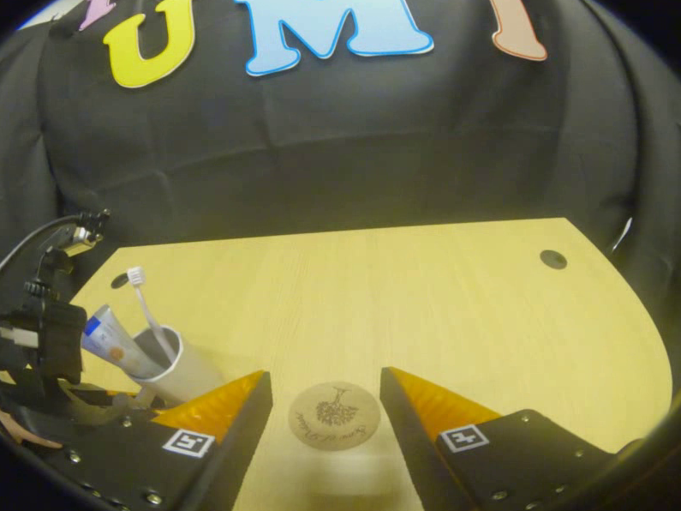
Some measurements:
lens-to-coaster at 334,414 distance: 230 mm
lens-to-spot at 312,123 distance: 461 mm
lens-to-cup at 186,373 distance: 195 mm
